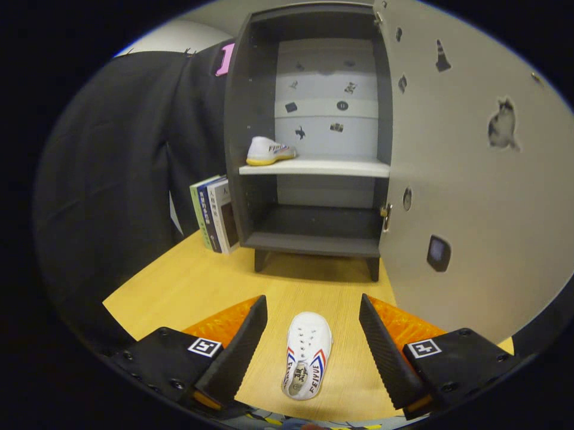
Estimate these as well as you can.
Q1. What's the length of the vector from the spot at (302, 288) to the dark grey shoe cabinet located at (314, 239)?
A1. approximately 14.2cm

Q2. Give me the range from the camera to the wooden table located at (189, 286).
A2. approximately 46.7cm

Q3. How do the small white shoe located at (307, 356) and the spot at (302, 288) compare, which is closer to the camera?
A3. the small white shoe located at (307, 356)

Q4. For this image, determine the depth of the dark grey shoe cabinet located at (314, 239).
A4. approximately 46.2cm

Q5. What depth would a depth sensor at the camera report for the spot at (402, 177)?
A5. approximately 27.3cm

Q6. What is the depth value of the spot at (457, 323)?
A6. approximately 9.7cm

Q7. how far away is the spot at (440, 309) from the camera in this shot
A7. approximately 13.1cm

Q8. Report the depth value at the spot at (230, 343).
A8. approximately 7.3cm

